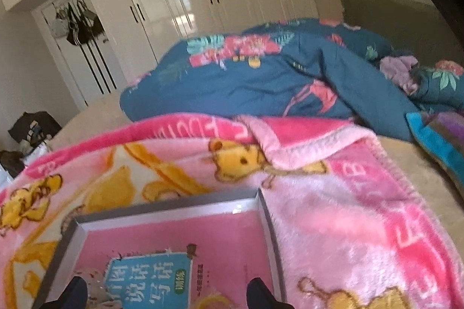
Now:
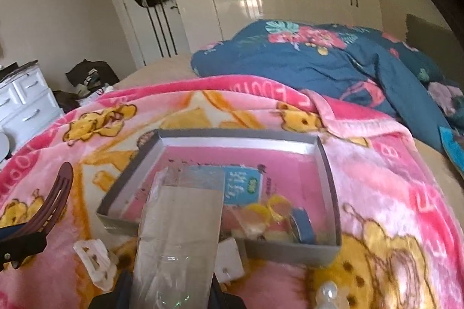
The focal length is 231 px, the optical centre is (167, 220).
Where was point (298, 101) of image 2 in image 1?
[234, 134]
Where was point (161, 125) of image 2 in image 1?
[85, 200]
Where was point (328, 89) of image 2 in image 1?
[268, 107]
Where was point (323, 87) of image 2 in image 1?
[262, 106]
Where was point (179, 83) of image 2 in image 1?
[103, 137]
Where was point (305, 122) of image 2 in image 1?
[244, 162]
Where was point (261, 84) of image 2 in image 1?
[187, 122]
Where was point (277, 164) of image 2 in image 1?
[211, 239]
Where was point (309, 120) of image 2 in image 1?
[249, 157]
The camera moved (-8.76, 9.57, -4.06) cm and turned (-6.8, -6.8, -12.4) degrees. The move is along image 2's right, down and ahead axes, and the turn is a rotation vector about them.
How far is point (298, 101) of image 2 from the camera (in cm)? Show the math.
Match in image 1: (234, 134)
Lens distortion: too large to triangulate
Depth by eye ≈ 41.2 cm
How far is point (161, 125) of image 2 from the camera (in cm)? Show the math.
Match in image 1: (85, 200)
Lens distortion: too large to triangulate
Depth by eye ≈ 51.2 cm
